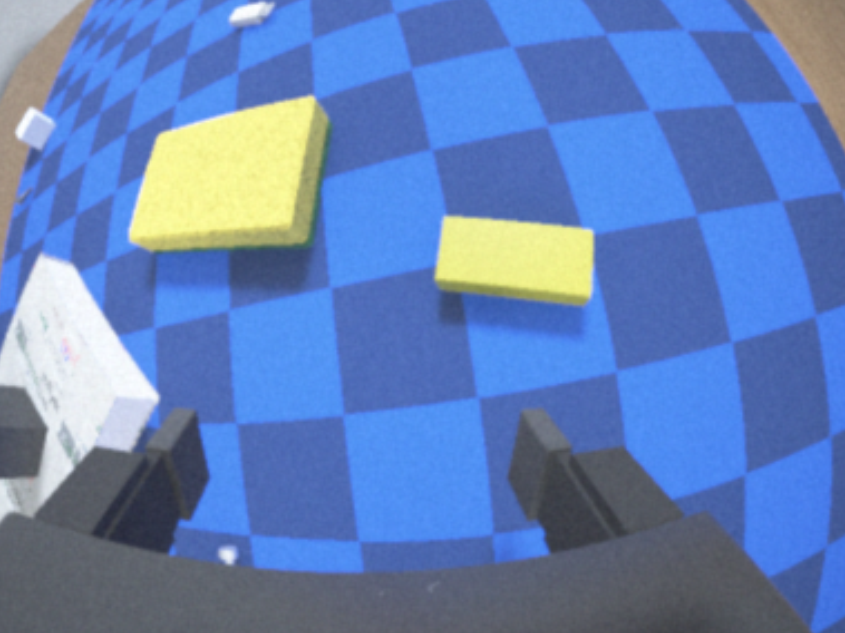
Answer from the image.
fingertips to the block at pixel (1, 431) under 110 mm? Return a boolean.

false

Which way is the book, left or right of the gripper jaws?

Hmm, left.

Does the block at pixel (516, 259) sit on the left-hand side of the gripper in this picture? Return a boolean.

false

